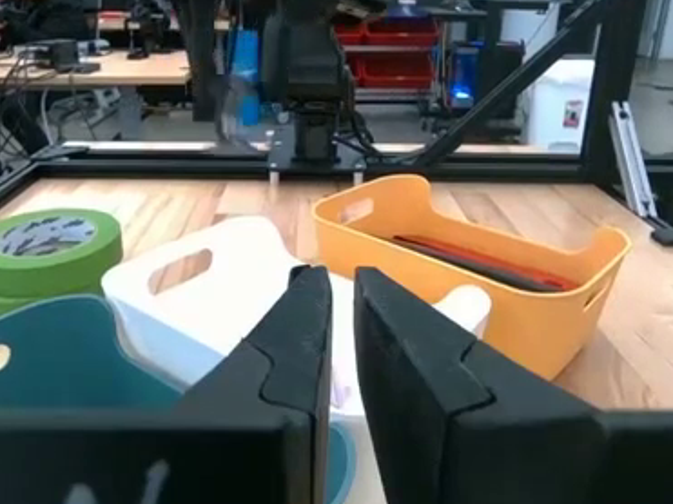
hand lateral shift for the green tape roll at (40, 252): Left 0.205 m.
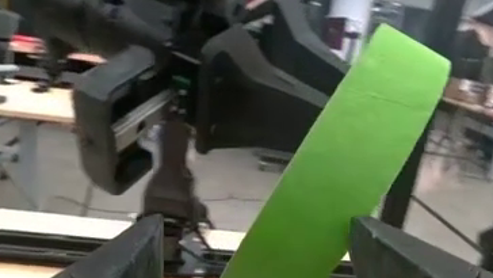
hand lateral shift for the green tape roll at (335, 178): Right 0.019 m.
